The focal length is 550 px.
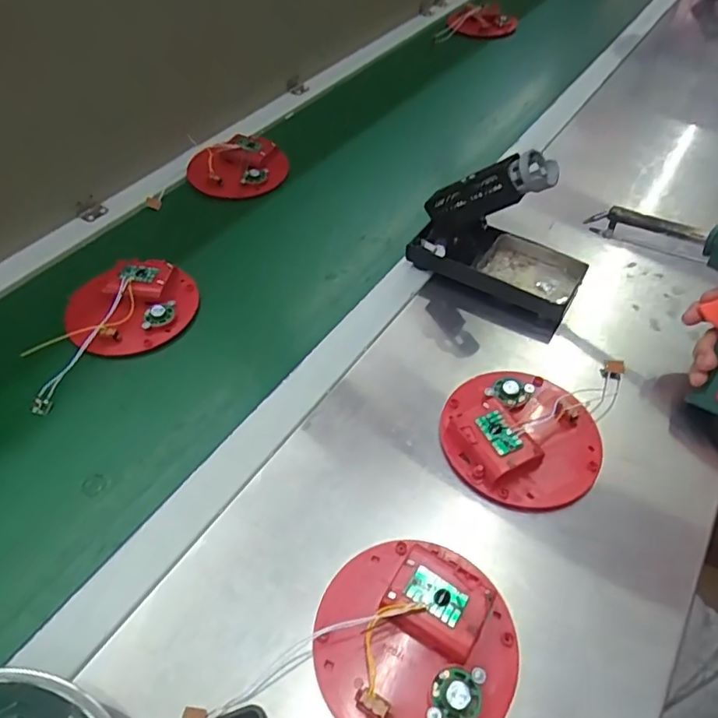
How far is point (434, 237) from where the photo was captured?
0.572 metres

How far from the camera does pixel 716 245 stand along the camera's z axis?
0.450m

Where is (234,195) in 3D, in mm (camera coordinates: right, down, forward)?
(-154, -203, 687)

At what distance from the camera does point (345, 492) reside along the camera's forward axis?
40.9cm

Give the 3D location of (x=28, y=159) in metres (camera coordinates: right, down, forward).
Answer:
(-0.601, -0.363, 1.005)

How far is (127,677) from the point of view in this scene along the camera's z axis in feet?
1.078

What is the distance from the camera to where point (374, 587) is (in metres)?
0.361

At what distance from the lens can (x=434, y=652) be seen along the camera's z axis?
336mm

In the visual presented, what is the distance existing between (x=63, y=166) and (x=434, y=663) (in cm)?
106.1

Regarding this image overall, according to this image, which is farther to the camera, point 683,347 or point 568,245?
point 568,245

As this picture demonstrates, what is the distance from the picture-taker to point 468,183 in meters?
0.517

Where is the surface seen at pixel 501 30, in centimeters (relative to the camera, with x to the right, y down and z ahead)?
(27.8, -64.1, 108.1)

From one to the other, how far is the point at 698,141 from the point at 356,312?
0.979 meters

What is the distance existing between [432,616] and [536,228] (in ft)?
3.776

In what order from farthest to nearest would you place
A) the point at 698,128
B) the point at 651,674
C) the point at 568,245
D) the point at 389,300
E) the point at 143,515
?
the point at 568,245 → the point at 698,128 → the point at 389,300 → the point at 143,515 → the point at 651,674

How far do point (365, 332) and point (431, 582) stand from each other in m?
0.239

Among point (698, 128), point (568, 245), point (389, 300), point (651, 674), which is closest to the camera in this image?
point (651, 674)

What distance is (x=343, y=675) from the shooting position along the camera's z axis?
0.329m

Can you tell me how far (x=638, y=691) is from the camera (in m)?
0.325

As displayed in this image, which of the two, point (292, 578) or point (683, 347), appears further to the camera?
point (683, 347)

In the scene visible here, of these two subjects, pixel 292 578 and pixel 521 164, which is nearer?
pixel 292 578

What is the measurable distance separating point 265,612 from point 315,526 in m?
0.065

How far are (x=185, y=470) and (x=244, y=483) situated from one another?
0.050 meters
